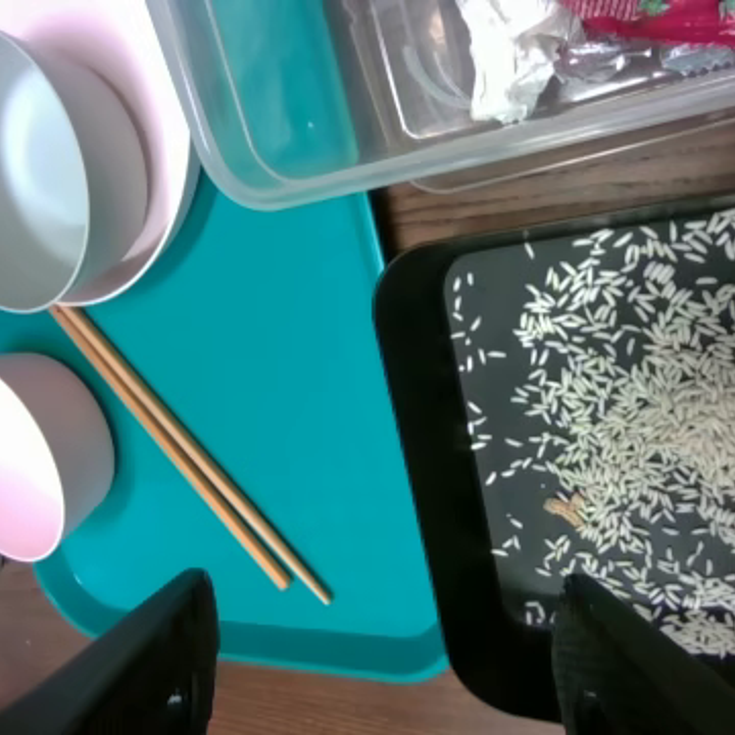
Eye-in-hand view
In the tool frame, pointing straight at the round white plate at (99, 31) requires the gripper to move up.
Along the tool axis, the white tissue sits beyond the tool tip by 14.8 centimetres.
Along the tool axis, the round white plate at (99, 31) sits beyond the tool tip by 25.2 centimetres.
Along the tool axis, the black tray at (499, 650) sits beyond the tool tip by 13.5 centimetres.
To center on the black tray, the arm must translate right.
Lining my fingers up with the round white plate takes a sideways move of 12.7 centimetres to the left.
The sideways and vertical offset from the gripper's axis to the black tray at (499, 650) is 4.9 centimetres to the right and 15.8 centimetres down.
